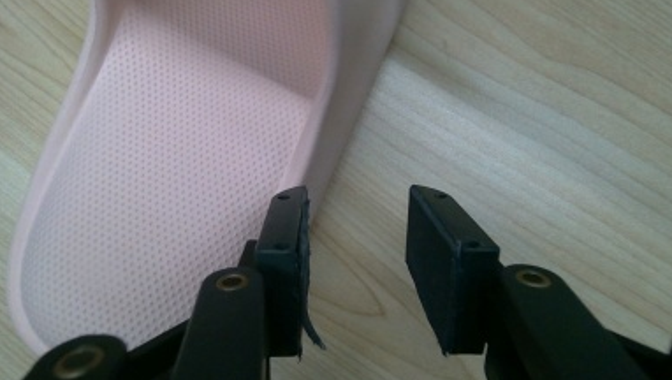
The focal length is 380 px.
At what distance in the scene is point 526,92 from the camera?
0.152m

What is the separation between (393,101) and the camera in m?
0.151

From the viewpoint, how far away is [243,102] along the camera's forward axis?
0.120m

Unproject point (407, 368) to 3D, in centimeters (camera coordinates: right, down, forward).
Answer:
(2.6, 6.4, 13.7)

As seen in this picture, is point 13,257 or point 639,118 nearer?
point 13,257

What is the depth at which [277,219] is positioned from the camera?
0.084m

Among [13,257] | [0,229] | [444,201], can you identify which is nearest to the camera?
[444,201]

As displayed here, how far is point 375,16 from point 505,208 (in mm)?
84

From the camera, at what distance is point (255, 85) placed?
0.400 ft

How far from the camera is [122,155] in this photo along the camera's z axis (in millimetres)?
115

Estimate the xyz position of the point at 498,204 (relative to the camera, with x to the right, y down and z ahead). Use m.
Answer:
(0.062, 0.006, 0.146)

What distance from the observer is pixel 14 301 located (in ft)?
0.369

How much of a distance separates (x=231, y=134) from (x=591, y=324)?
0.329ft

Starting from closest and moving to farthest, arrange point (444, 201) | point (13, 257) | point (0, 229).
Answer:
point (444, 201), point (13, 257), point (0, 229)

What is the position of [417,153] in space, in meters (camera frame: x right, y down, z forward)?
(0.031, -0.014, 0.148)

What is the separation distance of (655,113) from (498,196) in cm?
7.2

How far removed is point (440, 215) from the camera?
0.283 ft

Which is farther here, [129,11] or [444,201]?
[129,11]

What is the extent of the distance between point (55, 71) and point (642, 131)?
0.770 feet

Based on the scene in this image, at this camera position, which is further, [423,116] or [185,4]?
[423,116]

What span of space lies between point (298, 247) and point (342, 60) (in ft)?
0.192

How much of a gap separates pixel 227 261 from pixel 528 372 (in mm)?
83

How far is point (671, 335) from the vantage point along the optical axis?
0.461ft
